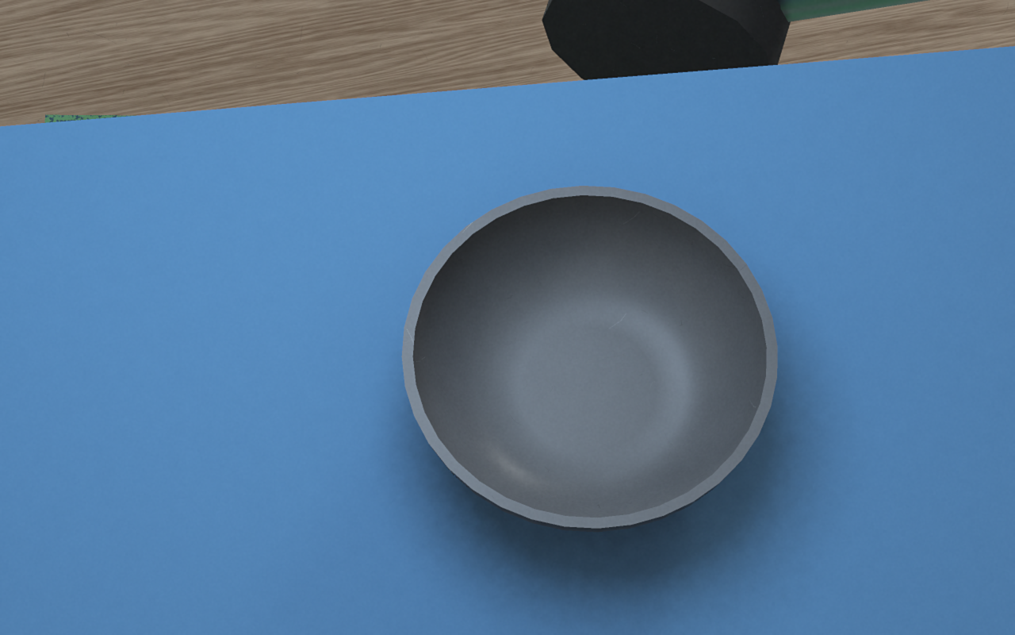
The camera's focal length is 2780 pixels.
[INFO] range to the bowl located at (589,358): 77.9 centimetres.
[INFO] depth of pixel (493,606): 75.2 centimetres.
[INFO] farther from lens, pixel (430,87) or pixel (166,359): Pixel (430,87).
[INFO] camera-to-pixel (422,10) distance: 225.3 centimetres.
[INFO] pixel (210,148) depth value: 81.2 centimetres.
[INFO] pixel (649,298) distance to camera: 78.5 centimetres.
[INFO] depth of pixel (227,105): 221.5 centimetres.
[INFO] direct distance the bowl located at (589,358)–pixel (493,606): 7.7 centimetres.
